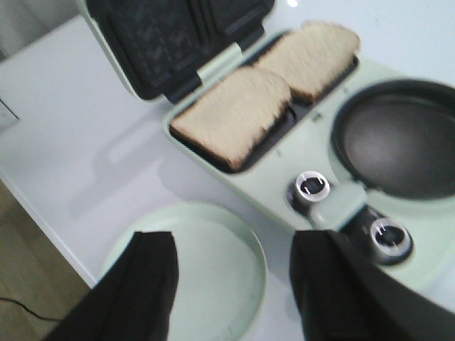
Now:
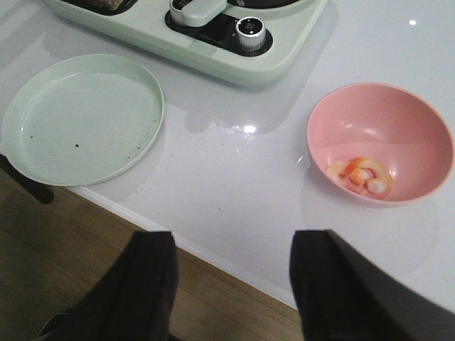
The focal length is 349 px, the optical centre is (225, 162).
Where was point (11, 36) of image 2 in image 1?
[131, 155]
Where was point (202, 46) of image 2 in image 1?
hidden
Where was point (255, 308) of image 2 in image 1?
out of view
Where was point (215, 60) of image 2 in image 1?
hidden
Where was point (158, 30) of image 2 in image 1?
[278, 205]
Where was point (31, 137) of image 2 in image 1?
hidden
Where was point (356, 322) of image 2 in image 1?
on the gripper
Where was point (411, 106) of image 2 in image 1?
out of view
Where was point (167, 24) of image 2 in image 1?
[289, 200]
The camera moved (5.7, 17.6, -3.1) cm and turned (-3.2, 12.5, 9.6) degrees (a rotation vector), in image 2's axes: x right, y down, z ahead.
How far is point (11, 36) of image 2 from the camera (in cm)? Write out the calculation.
Same point in image 1: (131, 155)
Lens distortion: small
With the camera's turn undone = (131, 155) rotated by (3.2, -12.5, -9.6) degrees = (41, 158)
Shift in y = 158 - 36 = 122 px
Pixels from centre = 158 - 162 = -4 px
Depth = (focal length * move down - pixels from centre * move ahead) / shift = (349 * 17.6 - (-4) * (-3.1)) / 122 = (6142.4 - 12.4) / 122 = 6130 / 122 = 50.2 cm
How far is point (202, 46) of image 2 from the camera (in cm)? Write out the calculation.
Same point in image 1: hidden, so can't triangulate
Depth ~ 39.5 cm
